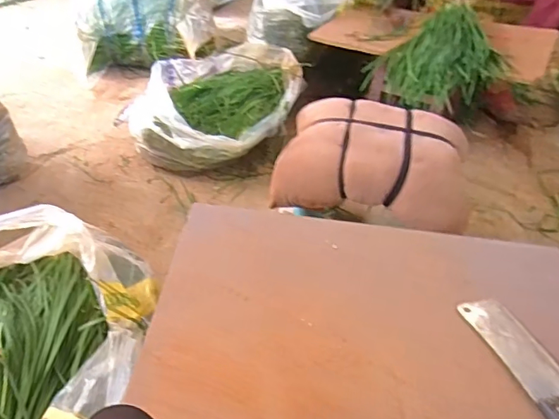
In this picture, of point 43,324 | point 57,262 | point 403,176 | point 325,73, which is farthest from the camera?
point 325,73

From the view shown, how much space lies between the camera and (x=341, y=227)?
2.756 feet

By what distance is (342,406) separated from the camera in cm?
57.9

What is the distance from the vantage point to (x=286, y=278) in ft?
2.423

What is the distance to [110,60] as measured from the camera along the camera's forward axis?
6.199 feet

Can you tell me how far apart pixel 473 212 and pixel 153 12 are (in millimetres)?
1344

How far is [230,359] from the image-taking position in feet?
1.946

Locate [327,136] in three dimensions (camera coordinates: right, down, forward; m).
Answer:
(0.089, -0.145, 0.996)

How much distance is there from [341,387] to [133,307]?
13.15 inches

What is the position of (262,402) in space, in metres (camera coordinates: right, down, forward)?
(-0.022, 0.231, 0.562)

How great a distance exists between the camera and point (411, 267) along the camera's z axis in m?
0.777

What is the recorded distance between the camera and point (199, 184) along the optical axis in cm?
141.1

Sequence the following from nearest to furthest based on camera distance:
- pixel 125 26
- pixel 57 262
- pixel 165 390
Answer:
1. pixel 165 390
2. pixel 57 262
3. pixel 125 26

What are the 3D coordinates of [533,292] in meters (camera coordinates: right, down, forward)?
(0.354, 0.122, 0.749)

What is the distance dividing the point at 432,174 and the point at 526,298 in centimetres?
30.3

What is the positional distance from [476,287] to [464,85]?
2.522ft

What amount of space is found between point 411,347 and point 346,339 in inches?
3.35

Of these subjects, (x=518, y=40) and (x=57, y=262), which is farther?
(x=518, y=40)

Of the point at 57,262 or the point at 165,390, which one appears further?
the point at 57,262

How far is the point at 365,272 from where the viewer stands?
2.521ft

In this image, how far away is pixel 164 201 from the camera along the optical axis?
4.344 ft

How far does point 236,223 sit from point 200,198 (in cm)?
60.6

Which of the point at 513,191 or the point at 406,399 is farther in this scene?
the point at 513,191
